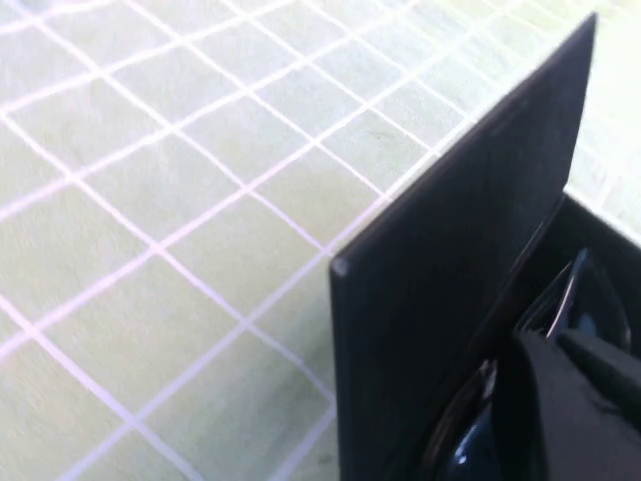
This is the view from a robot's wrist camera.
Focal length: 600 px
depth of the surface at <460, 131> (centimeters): 30.4
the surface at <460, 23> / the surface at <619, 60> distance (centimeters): 13.3
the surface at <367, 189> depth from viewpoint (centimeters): 25.3
